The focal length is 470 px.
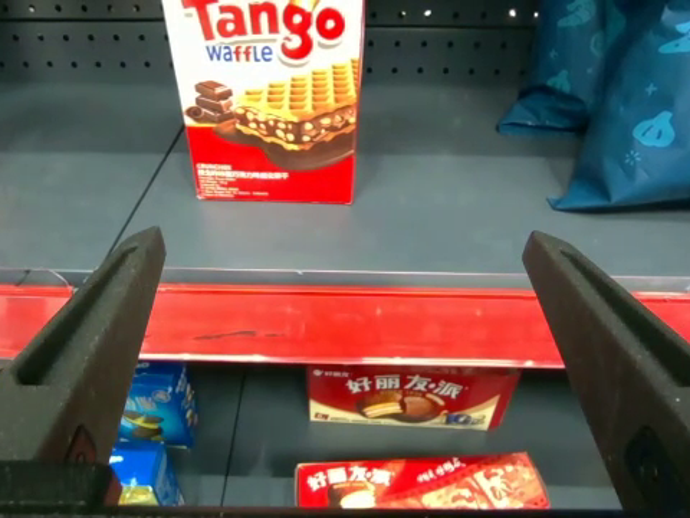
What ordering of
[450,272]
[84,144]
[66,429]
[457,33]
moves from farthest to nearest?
[457,33] > [84,144] > [450,272] > [66,429]

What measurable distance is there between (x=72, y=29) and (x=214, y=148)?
319 millimetres

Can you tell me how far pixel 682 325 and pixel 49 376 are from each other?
0.30m

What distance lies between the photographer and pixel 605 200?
11.65 inches

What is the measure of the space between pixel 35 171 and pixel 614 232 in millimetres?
397

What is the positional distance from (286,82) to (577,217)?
0.647ft

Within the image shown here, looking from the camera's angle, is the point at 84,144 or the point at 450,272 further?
the point at 84,144

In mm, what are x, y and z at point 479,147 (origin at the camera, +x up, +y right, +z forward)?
(89, 107, 382)

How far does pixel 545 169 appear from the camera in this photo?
354 millimetres

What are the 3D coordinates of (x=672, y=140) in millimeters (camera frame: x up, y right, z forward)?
(67, 184, 275)

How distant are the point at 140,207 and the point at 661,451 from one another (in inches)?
11.75

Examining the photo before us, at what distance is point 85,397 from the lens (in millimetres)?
75

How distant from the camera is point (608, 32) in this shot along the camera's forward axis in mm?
350

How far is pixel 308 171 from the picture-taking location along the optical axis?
0.30 m

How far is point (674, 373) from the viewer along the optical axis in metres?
0.09

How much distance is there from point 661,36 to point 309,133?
0.670 feet

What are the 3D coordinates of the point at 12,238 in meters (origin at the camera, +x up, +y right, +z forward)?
(0.013, -0.206, 0.277)

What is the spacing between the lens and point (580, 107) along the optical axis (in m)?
0.39

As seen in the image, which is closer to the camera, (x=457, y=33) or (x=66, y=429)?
(x=66, y=429)

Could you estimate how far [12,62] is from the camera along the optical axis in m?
0.48

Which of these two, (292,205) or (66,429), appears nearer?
(66,429)

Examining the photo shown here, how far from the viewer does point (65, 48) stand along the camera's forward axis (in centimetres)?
47.7

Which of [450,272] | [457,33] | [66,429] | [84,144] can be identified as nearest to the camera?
[66,429]
